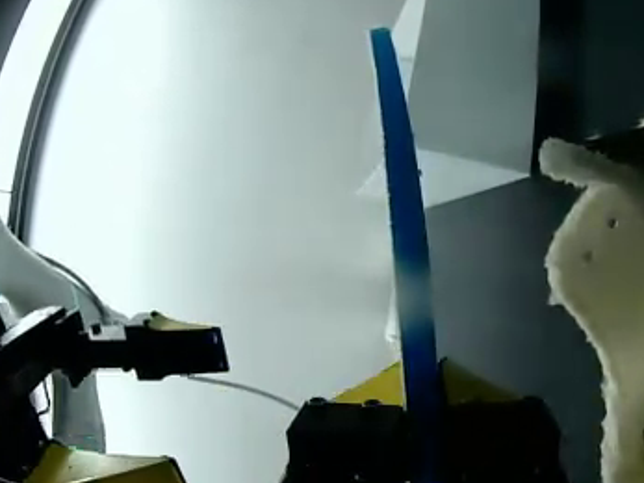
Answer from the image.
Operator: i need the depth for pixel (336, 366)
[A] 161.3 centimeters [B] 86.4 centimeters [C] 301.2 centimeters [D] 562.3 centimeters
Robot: A
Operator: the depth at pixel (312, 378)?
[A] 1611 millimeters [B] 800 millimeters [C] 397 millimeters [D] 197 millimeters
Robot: A
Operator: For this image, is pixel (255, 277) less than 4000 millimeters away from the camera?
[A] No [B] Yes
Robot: B
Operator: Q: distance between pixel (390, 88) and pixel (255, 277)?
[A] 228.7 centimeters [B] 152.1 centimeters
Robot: B
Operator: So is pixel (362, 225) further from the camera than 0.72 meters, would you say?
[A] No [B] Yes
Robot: B
